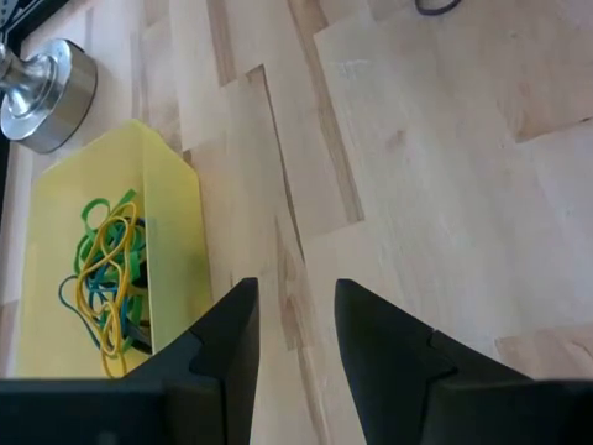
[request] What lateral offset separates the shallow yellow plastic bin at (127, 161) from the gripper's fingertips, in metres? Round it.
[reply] 0.11 m left.
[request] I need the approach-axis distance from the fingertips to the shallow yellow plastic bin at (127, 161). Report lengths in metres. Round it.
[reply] Around 0.21 m.
